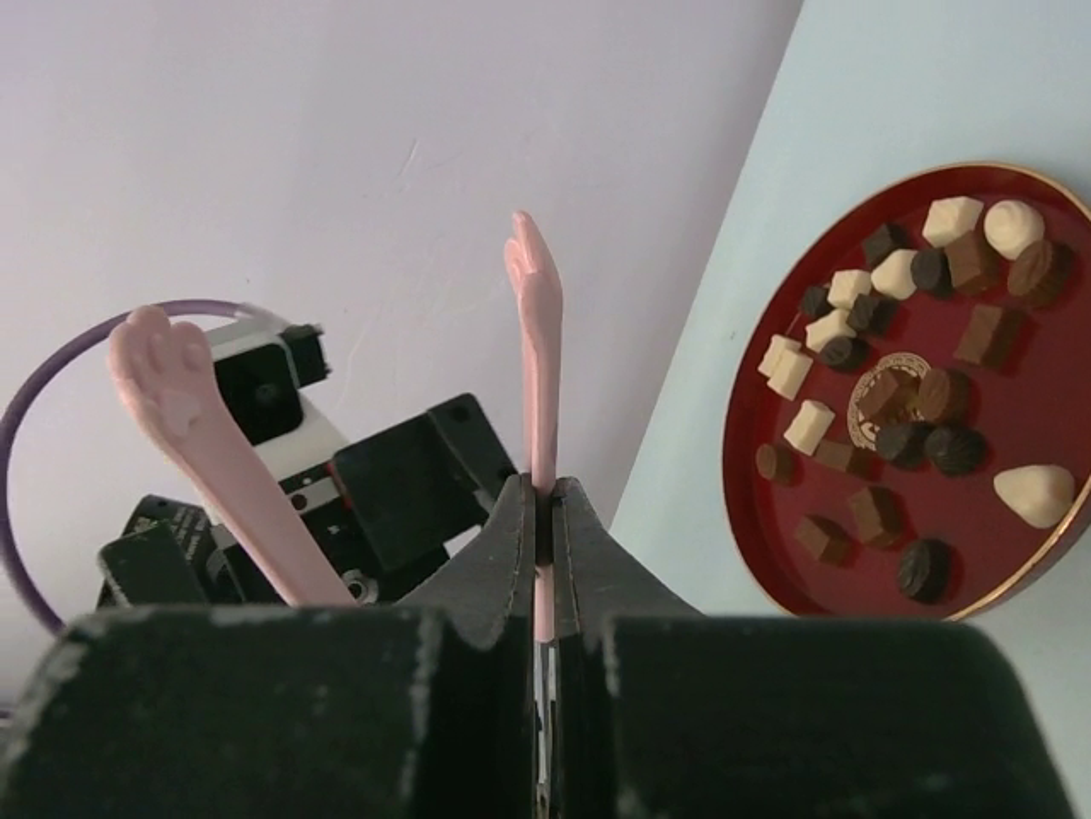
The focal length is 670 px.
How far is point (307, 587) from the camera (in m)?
0.139
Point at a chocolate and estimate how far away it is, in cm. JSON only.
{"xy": [991, 333], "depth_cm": 36.3}
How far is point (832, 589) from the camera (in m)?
0.434
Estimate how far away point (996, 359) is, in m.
0.365
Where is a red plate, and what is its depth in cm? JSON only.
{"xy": [1032, 408], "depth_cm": 34.4}
